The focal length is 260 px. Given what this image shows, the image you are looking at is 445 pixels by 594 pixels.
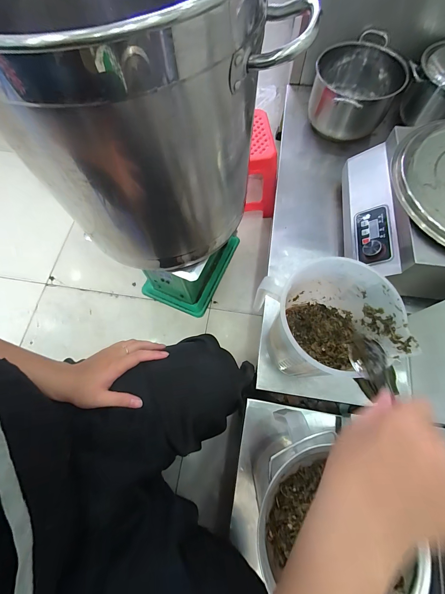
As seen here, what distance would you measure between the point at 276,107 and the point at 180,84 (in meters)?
1.353

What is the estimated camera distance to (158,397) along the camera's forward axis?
389 millimetres

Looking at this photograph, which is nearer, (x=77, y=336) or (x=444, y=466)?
(x=444, y=466)

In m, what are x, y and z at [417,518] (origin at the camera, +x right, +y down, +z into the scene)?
(0.126, 0.143, 0.170)

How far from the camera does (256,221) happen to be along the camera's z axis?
1.030 metres

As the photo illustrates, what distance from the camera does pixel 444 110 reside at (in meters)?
0.838

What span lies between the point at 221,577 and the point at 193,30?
2.246ft

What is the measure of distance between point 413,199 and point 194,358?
0.603 metres

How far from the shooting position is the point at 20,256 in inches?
49.57

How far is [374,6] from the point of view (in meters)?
0.968

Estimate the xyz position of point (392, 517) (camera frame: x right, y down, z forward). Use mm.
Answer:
(111, 144, 172)

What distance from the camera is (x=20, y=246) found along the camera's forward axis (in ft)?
4.140

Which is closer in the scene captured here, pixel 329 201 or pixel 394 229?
pixel 394 229

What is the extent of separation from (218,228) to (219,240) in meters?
0.031

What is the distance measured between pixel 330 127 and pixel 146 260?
2.613 feet

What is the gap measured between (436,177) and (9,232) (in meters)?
1.624

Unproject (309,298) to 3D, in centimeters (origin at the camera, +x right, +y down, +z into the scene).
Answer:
(19.4, 0.4, 58.8)

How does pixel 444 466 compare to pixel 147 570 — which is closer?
pixel 444 466

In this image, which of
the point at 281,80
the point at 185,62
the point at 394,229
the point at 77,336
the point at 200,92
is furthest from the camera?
the point at 281,80

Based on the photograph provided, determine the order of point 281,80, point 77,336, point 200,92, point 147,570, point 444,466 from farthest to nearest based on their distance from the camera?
point 281,80 > point 77,336 > point 147,570 > point 200,92 > point 444,466

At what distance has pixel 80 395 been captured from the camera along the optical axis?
362 millimetres

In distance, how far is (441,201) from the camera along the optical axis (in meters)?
0.568

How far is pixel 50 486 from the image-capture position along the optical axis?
323 millimetres
